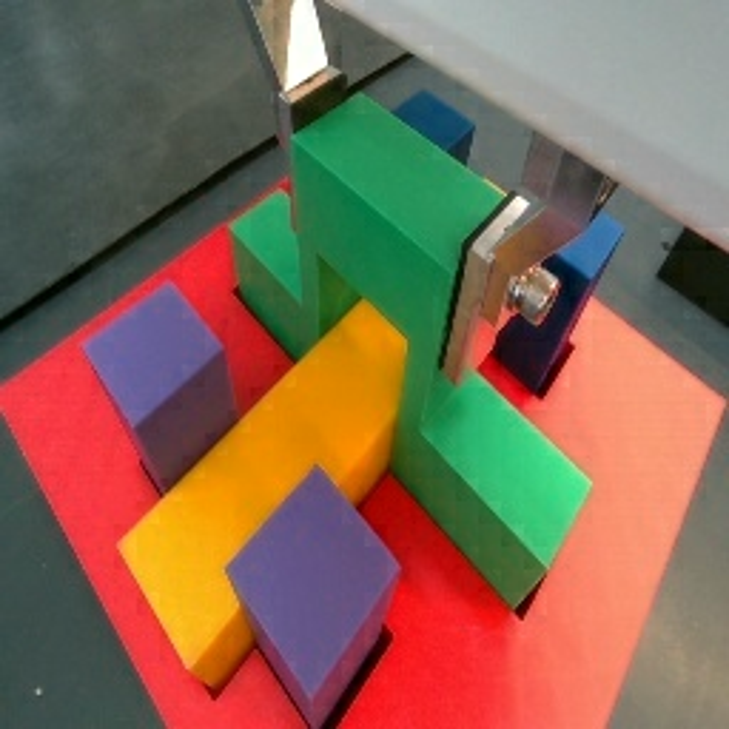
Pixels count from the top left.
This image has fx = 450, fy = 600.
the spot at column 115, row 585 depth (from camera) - 0.151 m
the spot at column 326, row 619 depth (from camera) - 0.100 m
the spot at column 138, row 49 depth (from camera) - 0.296 m
